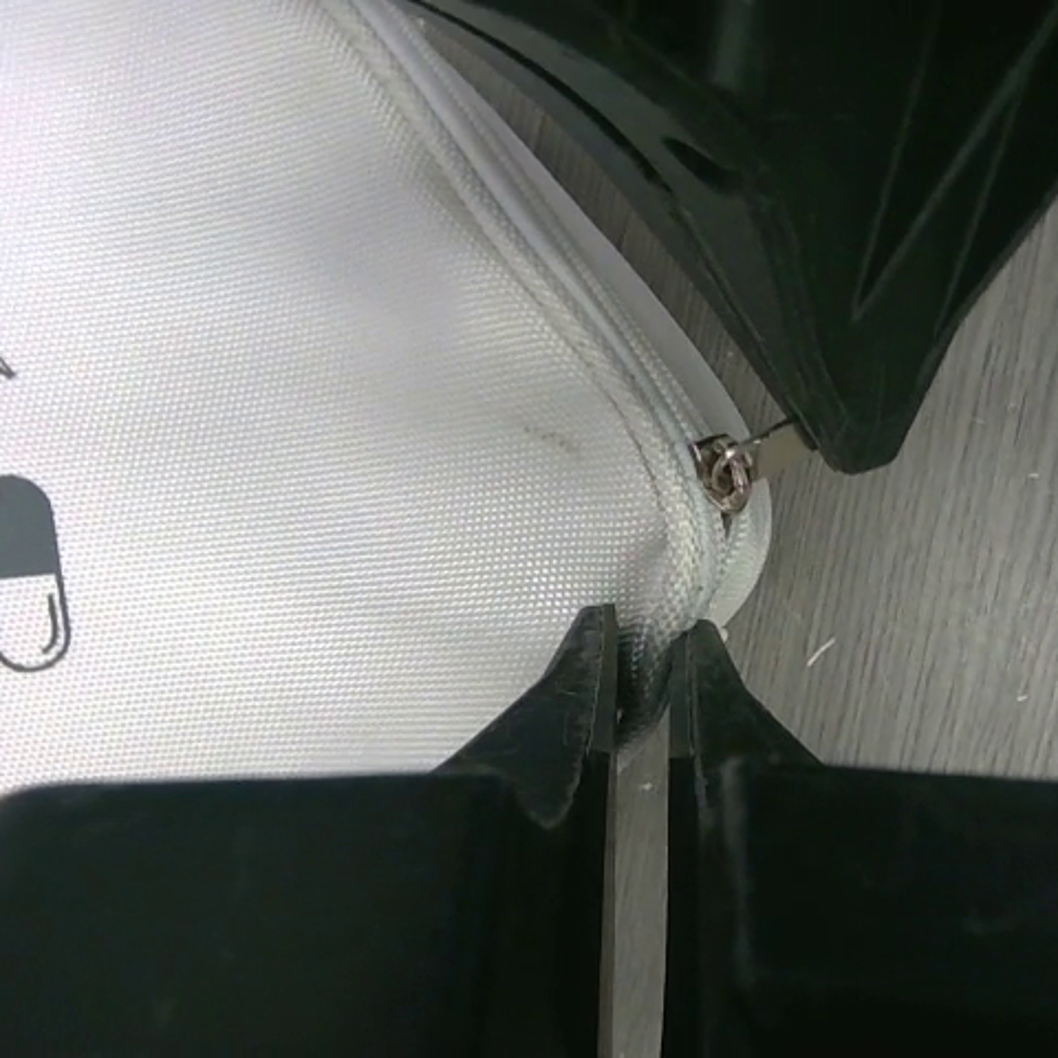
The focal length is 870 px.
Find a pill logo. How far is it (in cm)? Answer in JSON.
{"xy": [12, 512], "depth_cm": 18.7}
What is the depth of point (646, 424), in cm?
14.4
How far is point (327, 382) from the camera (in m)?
0.169
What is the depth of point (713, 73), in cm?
6.7
